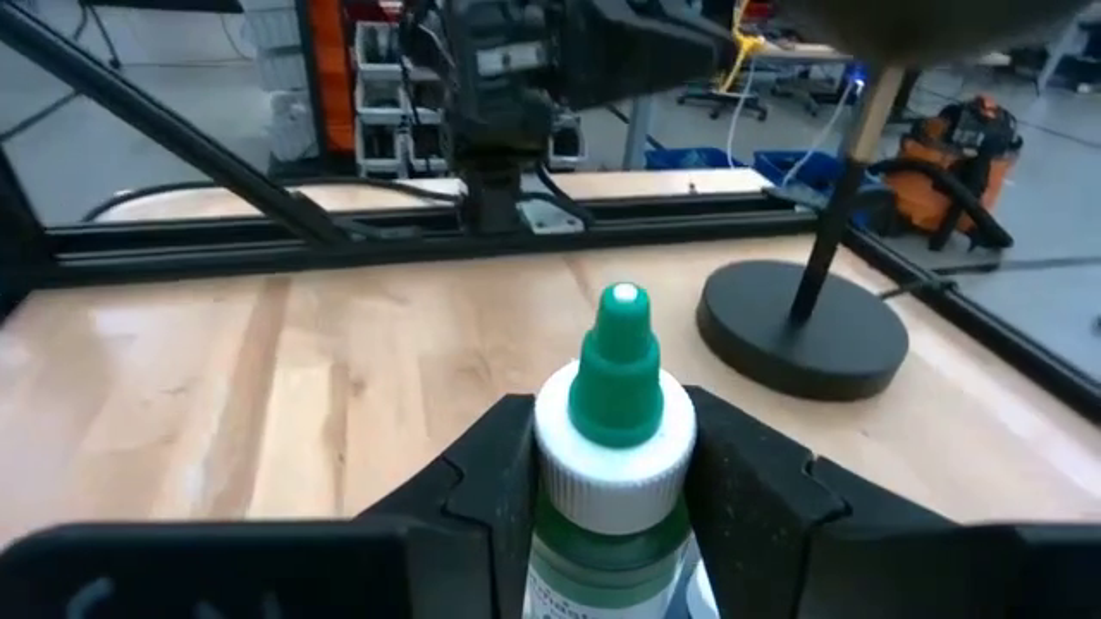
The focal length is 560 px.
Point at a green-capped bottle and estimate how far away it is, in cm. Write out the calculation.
Position in the image: (613, 404)
Edge pixels: (540, 449), (690, 455)
Apparent span = sqrt((690 - 540)^2 + (455 - 449)^2) = 150 px
Real span ≈ 2.4 cm
Distance from the camera = focal length * real span / apparent span = 560 * 2.4 / 150 = 9.0 cm
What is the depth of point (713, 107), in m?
3.840
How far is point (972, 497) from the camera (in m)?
0.324
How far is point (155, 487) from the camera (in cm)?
29.2
